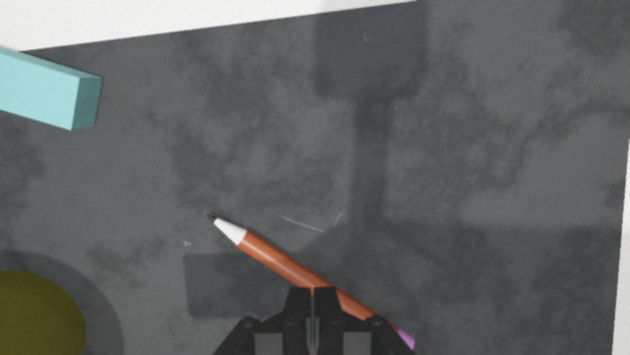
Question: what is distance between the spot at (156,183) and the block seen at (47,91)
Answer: Close to 5.4 cm.

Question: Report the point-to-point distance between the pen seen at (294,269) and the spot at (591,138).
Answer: Roughly 14.6 cm in a straight line.

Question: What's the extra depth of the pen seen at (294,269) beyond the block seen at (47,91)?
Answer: That's about 3.1 cm.

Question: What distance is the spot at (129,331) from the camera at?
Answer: It's roughly 19.5 cm from the lens.

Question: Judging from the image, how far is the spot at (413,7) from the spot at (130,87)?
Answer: That's roughly 12.3 cm.

